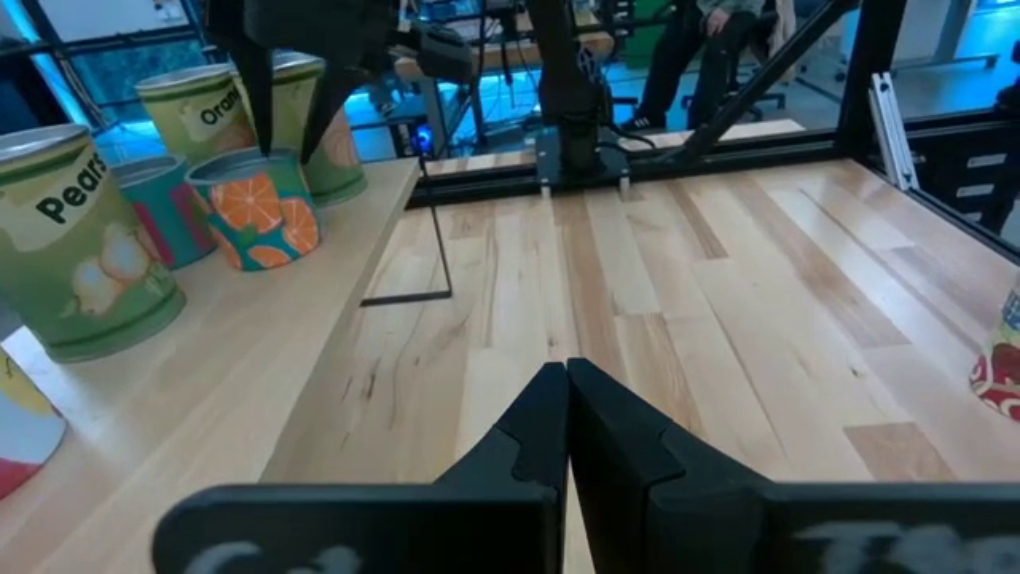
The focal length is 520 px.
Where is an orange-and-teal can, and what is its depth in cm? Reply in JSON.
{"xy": [262, 222], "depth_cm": 30.1}
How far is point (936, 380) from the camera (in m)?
0.367
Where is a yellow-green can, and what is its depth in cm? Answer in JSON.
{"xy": [201, 104], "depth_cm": 35.5}
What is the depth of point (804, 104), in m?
3.204
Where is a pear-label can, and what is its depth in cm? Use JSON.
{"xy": [80, 239], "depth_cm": 23.3}
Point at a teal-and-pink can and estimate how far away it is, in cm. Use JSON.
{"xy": [160, 208], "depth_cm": 31.3}
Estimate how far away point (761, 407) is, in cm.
36.7
